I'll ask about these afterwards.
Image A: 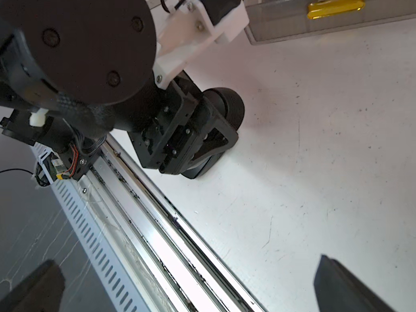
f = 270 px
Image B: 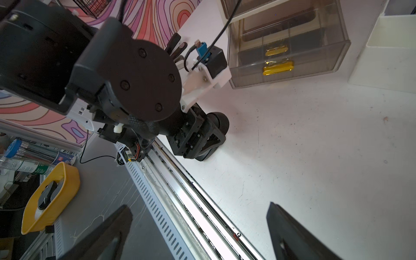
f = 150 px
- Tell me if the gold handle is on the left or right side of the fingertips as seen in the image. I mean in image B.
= right
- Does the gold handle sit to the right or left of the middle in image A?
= right
